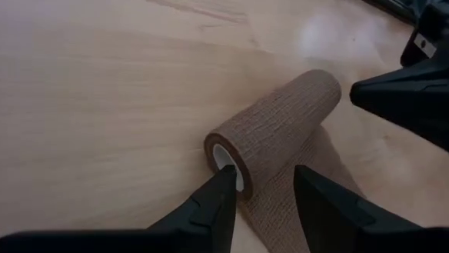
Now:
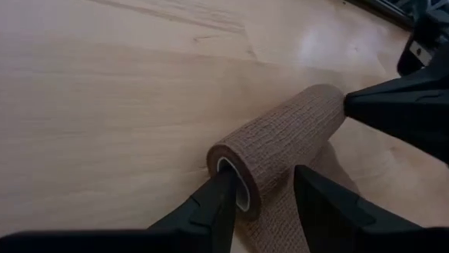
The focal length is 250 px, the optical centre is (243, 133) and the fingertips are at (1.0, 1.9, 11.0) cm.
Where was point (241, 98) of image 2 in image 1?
[241, 84]
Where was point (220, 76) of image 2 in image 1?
[222, 63]
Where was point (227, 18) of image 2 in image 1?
[231, 8]
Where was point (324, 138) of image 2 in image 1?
[316, 121]
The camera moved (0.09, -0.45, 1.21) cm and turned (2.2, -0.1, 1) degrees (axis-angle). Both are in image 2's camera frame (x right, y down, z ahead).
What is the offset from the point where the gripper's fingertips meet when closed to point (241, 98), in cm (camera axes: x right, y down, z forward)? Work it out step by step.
Same point in image 1: (241, 84)
Lens distortion: small
Without the rotation = (241, 84) rotated by (-2.2, 0.1, -1) degrees = (241, 94)
Parallax in y = 94 - 98 = -4 px, too small to triangulate
Depth ~ 15.4 cm
Right of the camera = (x - centre x) * depth / focal length = (241 - 243) * 15.4 / 250 = -0.1 cm
Down from the camera = (y - centre y) * depth / focal length = (98 - 133) * 15.4 / 250 = -2.2 cm
From the fingertips = (right, down, depth) - fingertips = (-0.1, -2.2, 15.4) - (1.0, 1.9, 11.0) = (-1.1, -4.1, 4.4) cm
Between the fingers? no
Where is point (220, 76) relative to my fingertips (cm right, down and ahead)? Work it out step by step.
Same point in image 1: (222, 63)
Lens distortion: small
Without the rotation = (222, 63) rotated by (-2.2, 0.1, -1) degrees = (222, 74)
Parallax in x = 222 - 220 = 2 px, too small to triangulate
Depth ~ 15.1 cm
Right of the camera = (x - centre x) * depth / focal length = (220 - 243) * 15.1 / 250 = -1.4 cm
Down from the camera = (y - centre y) * depth / focal length = (76 - 133) * 15.1 / 250 = -3.4 cm
From the fingertips = (right, down, depth) - fingertips = (-1.4, -3.4, 15.1) - (1.0, 1.9, 11.0) = (-2.4, -5.3, 4.1) cm
Between the fingers? no
